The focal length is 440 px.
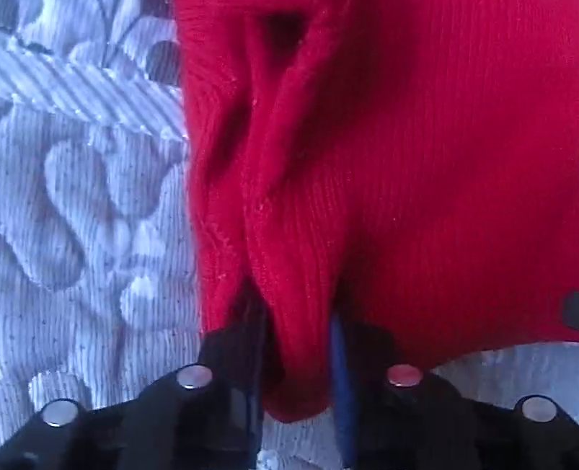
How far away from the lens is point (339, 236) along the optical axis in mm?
122

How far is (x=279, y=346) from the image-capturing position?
111 millimetres

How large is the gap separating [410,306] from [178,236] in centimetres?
7.9

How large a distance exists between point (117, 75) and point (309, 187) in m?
0.064

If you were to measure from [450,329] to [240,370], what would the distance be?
10.2 centimetres

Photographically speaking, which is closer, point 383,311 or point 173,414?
point 173,414

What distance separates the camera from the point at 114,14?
0.113m

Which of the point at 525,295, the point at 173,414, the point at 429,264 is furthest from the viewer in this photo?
the point at 525,295

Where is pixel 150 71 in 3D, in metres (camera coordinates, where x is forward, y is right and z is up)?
(0.121, -0.042, 0.048)

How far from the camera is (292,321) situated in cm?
11.0

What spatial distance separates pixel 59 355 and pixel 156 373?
2.9 centimetres

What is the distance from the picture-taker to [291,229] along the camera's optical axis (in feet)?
0.377

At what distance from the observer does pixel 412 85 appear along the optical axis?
0.452 ft

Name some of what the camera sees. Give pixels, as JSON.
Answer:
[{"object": "red knit garment", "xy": [405, 62]}]

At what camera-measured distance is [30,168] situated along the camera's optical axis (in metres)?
0.104

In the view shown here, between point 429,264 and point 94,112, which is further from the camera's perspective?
point 429,264

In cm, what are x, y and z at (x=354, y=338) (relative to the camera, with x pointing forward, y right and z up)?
(9.7, 1.4, -2.3)

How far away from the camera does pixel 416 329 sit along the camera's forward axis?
0.493 ft
